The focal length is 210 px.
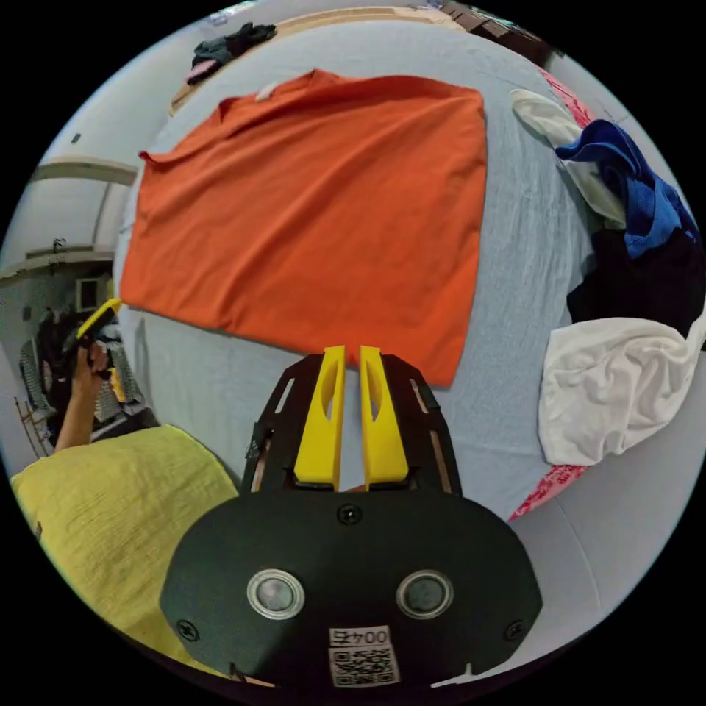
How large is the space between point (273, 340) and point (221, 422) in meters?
0.199

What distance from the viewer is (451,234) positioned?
18.9 centimetres

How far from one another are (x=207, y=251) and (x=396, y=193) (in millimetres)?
265

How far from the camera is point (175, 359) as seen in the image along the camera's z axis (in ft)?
0.959

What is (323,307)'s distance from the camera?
0.712 ft

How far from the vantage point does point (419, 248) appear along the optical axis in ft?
0.622

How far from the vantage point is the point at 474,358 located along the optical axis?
237mm

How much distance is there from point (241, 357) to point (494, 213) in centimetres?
39.8

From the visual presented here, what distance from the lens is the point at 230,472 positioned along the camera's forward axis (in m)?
0.338

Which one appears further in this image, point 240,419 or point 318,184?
point 240,419

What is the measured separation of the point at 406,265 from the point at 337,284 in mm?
74

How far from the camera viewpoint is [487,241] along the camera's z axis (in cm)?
20.1

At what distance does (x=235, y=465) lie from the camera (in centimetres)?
32.8

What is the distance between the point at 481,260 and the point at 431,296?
0.096m

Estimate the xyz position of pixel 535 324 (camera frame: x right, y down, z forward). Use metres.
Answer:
(0.248, -0.048, 0.215)

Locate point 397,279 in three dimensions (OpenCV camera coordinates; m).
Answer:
(0.043, -0.082, 0.198)

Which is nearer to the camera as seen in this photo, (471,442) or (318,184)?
(318,184)

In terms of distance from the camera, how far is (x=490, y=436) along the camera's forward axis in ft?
0.846

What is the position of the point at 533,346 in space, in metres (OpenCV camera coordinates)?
(0.248, -0.019, 0.222)

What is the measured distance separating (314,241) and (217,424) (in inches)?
13.21
